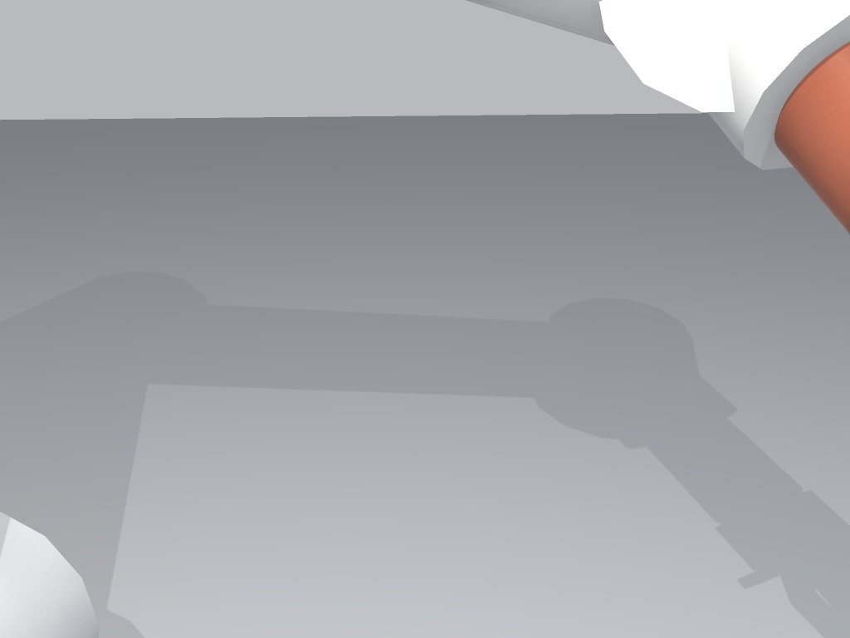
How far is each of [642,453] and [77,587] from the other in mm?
538

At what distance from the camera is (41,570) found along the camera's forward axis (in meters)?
0.36

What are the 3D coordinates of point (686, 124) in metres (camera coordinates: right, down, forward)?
(1.072, -0.799, 3.699)

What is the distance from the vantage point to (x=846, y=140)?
285 millimetres

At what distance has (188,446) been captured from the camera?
2.663 ft

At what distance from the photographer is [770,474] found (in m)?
0.75

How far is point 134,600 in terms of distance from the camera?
0.59 meters

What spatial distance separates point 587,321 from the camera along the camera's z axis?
3.802ft

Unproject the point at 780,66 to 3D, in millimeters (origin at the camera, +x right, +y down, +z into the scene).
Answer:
(115, -82, 291)

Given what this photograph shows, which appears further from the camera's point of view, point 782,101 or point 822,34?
point 782,101

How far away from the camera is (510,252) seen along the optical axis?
1.53m

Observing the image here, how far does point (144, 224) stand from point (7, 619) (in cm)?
153.5

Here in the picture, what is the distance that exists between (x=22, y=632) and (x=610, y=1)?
312 mm

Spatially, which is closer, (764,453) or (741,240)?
(764,453)

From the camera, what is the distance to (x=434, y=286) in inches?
52.25

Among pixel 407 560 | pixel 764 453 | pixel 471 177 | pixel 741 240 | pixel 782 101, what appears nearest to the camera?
pixel 782 101

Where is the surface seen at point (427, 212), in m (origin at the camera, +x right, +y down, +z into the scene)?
(0.004, -0.223, 1.887)

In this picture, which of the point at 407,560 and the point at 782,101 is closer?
the point at 782,101

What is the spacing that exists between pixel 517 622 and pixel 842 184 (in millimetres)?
368

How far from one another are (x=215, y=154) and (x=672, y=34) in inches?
106.38

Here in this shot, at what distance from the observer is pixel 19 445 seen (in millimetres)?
816

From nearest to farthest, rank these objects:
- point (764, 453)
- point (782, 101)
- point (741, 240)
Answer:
1. point (782, 101)
2. point (764, 453)
3. point (741, 240)

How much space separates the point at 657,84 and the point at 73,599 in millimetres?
300
